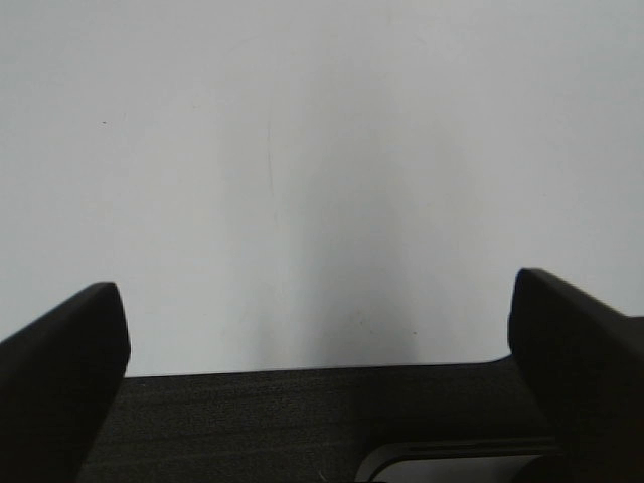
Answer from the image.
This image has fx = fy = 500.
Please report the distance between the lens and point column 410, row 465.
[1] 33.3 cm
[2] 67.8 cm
[1]
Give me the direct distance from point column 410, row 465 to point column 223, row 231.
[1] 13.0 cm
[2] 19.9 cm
[2]
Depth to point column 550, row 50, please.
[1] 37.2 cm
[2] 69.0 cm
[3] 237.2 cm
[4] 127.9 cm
[1]
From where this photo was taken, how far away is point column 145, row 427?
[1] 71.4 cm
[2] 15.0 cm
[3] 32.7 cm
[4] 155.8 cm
[3]
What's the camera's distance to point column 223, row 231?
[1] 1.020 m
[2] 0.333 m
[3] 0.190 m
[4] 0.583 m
[2]
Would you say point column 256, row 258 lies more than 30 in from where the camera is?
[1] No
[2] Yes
[1]
